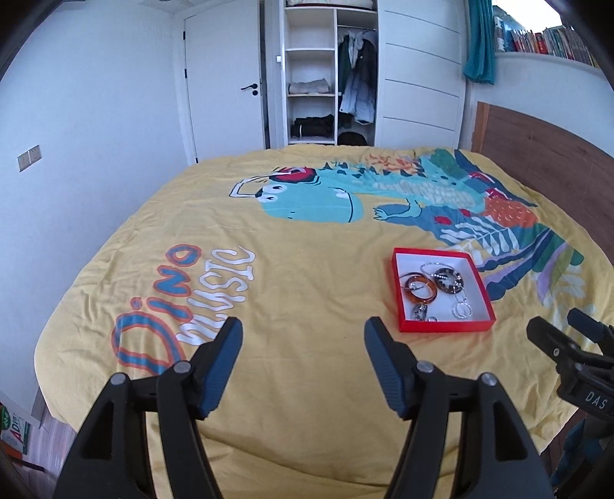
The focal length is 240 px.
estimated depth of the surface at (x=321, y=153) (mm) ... 1135
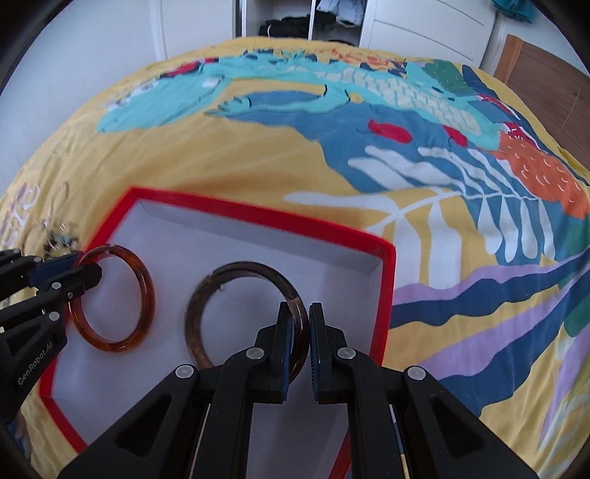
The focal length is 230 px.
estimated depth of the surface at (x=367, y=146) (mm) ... 223
